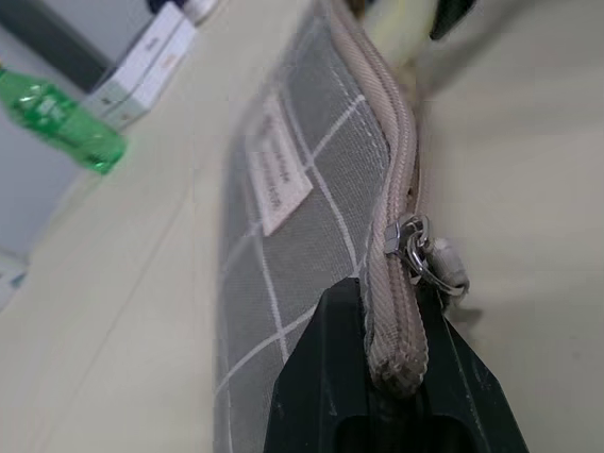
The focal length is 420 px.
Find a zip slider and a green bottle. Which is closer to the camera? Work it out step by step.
Zip slider: at (409, 242), depth ≈ 7.7 cm
Green bottle: at (40, 107), depth ≈ 43.6 cm
Depths: 7.7 < 43.6
Answer: zip slider
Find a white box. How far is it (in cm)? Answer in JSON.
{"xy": [121, 84], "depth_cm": 50.5}
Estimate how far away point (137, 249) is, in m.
0.322
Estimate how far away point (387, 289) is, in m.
0.071
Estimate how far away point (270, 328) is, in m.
0.128
